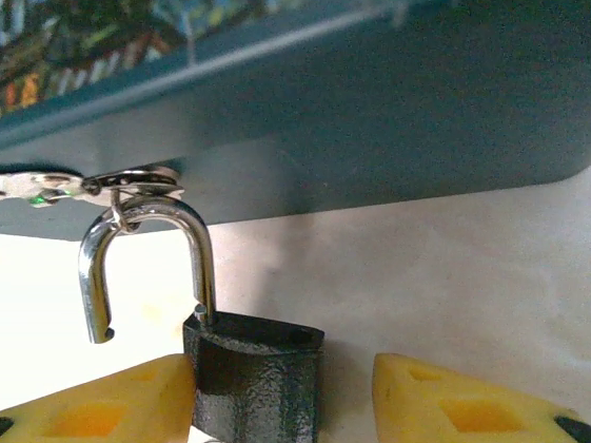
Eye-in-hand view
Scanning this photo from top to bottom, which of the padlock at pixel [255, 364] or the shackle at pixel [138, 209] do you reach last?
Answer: the padlock
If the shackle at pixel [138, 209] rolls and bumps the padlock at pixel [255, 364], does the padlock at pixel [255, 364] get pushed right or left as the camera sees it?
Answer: right
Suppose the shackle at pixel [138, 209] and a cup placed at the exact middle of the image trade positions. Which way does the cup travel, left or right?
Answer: left
